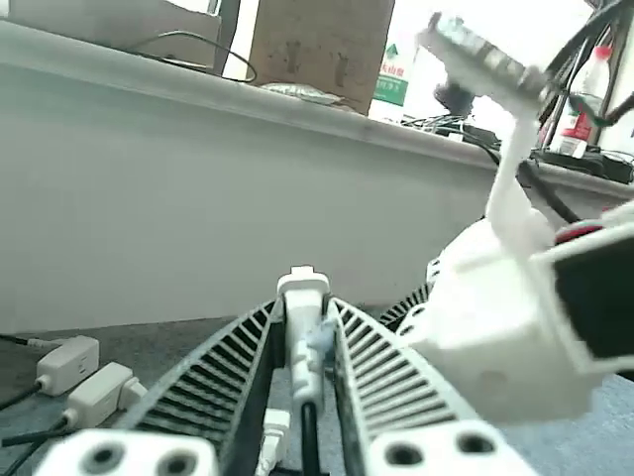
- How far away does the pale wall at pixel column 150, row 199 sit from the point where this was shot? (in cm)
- 45.1cm or so.
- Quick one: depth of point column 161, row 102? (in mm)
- I'd estimate 429mm.
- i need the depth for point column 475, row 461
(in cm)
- I'd estimate 6.9cm.
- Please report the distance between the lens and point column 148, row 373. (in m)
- 0.370m or so.
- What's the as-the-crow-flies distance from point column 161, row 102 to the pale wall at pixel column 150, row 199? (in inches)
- Approximately 3.8in.
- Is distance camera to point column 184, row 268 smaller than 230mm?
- no
